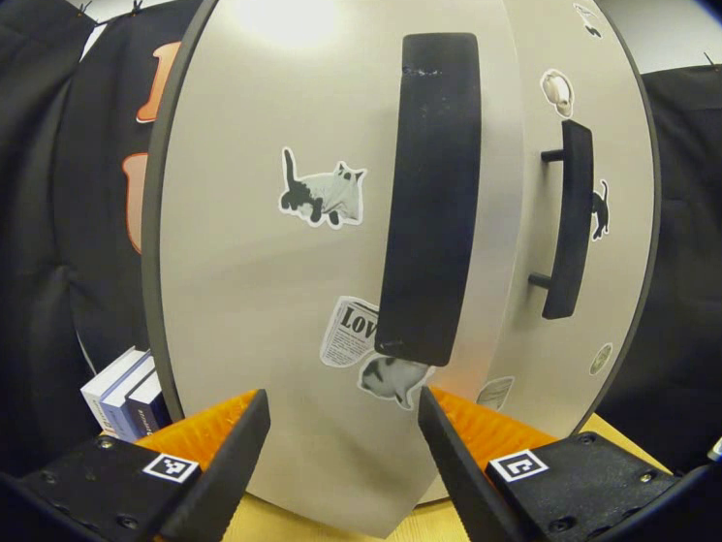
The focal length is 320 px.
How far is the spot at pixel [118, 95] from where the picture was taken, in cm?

52 centimetres.

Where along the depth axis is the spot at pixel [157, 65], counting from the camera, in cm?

52 centimetres.

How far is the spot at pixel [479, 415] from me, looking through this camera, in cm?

11 centimetres.

